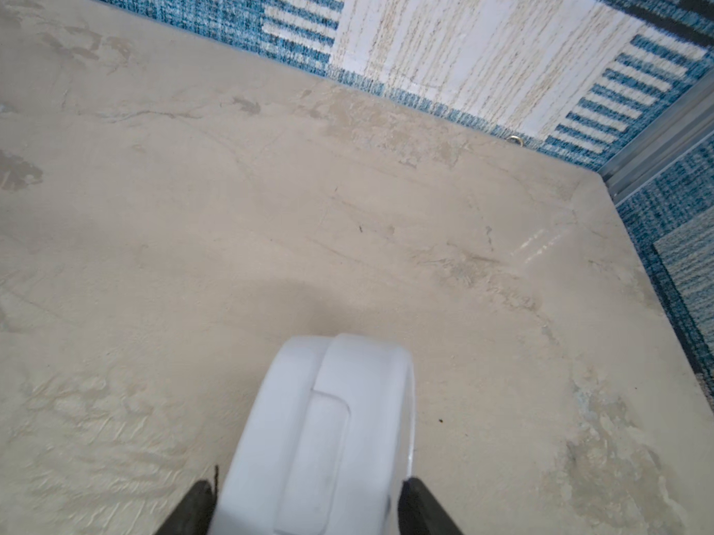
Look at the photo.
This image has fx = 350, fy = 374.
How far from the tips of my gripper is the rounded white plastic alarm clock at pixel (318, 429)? roughly 2.3 cm
